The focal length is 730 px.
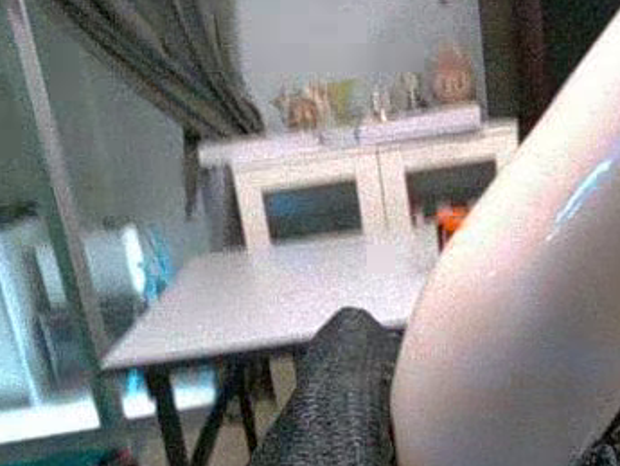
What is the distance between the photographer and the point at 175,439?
95.8 cm

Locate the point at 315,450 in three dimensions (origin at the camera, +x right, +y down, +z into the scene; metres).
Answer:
(0.000, 0.018, 0.061)

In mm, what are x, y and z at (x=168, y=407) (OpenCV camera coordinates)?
(-181, 224, 947)

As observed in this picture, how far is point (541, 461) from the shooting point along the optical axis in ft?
0.214

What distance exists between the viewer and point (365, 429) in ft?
0.208

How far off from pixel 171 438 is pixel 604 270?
953 millimetres

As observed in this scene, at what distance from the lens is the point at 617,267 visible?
0.202ft

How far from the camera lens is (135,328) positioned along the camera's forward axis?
3.351 ft

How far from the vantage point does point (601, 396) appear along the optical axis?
64mm

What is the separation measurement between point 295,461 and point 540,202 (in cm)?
3.0

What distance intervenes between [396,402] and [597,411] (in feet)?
0.062

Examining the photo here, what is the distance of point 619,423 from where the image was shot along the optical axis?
0.066 metres

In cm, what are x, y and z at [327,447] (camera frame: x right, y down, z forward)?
(0.1, 1.8, 6.1)

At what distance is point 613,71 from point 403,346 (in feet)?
0.102

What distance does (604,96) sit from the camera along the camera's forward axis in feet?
0.196

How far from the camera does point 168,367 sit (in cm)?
88.9
